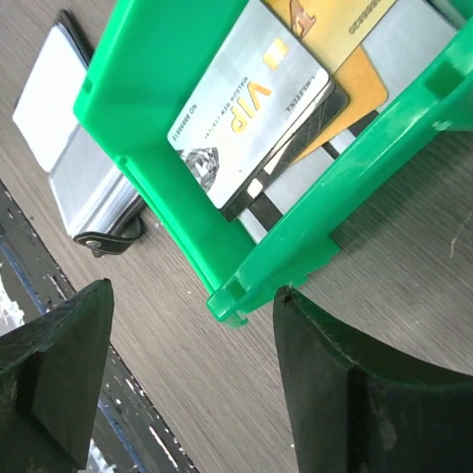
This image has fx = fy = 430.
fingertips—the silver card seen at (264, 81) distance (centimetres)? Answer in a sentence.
The separation between the fingertips and the silver card seen at (264, 81) measures 10.3 centimetres.
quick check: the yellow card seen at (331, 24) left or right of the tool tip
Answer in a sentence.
To center on the yellow card seen at (331, 24), the arm must translate right.
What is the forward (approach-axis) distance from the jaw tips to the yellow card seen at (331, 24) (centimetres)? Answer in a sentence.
The forward distance from the fingertips along the gripper's axis to the yellow card seen at (331, 24) is 9.1 centimetres.
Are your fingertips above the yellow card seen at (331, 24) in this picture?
No.
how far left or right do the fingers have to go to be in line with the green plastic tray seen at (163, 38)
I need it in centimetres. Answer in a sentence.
The lateral offset of the green plastic tray from the gripper fingertips is 1.3 centimetres to the left.
